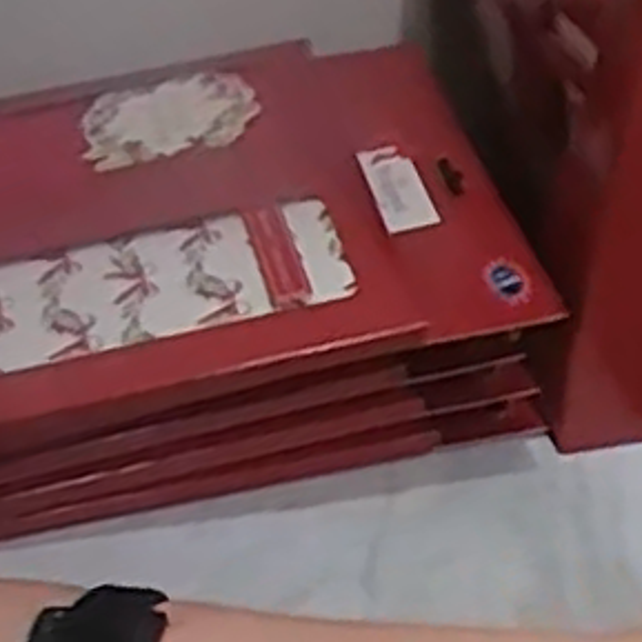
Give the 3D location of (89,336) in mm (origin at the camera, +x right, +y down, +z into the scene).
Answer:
(-79, 5, 453)

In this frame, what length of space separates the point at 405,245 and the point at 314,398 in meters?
0.070

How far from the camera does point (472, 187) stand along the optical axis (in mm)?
529

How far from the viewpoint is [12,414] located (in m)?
0.444

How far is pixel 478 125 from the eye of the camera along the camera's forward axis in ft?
1.776

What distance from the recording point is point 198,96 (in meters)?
0.551

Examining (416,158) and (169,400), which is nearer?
(169,400)

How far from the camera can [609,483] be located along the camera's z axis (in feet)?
1.739

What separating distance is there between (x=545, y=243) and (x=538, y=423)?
8.0 cm

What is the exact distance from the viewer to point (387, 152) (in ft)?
1.789

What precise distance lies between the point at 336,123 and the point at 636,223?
0.130 m

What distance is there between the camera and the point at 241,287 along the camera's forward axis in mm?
466

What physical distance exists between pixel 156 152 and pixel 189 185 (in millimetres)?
30

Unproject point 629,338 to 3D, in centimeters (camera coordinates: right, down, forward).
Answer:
(12.4, 0.7, 52.9)

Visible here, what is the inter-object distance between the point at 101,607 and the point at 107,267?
149mm

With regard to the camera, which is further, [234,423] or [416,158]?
[416,158]

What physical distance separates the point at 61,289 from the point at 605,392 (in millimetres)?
222

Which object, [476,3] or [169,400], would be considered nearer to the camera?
[169,400]

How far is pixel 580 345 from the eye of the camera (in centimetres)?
51.3

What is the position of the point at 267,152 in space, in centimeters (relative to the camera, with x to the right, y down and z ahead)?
(-2.1, -6.7, 52.6)

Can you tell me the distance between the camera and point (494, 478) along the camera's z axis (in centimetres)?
52.3
